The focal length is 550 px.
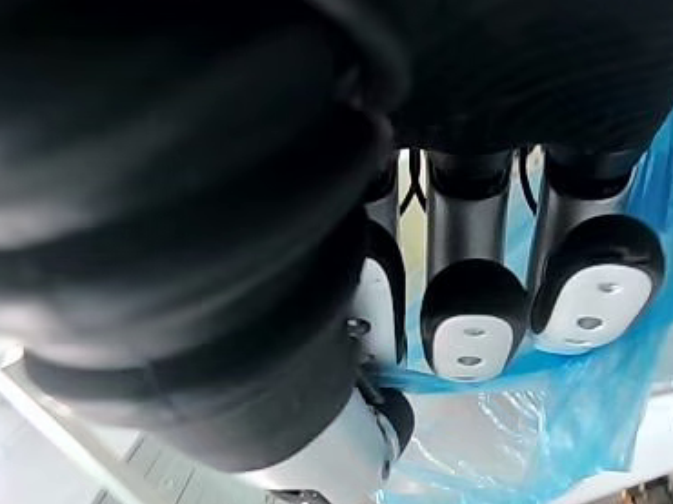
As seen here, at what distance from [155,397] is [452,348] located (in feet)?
0.201

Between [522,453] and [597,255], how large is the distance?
0.334 feet

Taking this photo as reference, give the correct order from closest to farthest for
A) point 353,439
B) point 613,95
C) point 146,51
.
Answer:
point 146,51 → point 613,95 → point 353,439

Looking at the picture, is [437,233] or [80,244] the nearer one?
[80,244]

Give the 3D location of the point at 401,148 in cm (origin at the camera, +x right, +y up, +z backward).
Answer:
(0.9, 1.4, -7.6)

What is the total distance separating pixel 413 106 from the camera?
0.223 ft

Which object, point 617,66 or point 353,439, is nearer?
point 617,66

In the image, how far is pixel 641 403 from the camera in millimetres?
134

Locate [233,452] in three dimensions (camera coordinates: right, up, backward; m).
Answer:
(-0.016, -0.031, -0.084)

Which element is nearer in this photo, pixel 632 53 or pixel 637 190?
pixel 632 53

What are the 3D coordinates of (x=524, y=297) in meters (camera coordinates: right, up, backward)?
(0.038, -0.009, -0.107)

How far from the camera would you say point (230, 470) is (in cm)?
9.2

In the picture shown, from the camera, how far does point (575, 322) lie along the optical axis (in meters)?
0.112

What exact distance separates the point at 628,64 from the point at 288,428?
68mm

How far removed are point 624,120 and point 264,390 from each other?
60 millimetres

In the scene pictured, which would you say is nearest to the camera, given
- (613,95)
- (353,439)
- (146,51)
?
(146,51)

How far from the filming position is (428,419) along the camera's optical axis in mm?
186

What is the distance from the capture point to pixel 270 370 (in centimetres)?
7.1

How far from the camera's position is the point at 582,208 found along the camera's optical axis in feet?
0.340

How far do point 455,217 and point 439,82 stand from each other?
2.19 inches

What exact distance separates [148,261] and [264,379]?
2.5 cm

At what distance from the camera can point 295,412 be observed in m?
0.083

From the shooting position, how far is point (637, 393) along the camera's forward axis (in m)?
0.133
